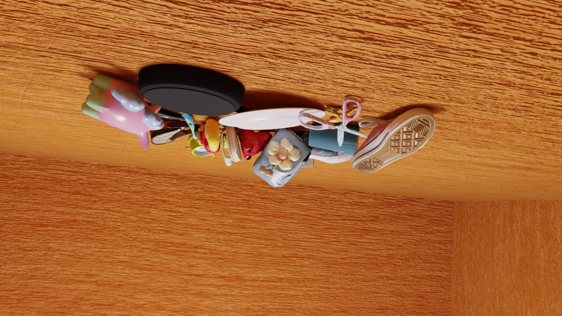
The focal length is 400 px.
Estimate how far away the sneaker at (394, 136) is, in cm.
89.8
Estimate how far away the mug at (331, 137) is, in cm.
101.7
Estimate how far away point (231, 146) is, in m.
1.152
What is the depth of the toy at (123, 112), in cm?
84.9
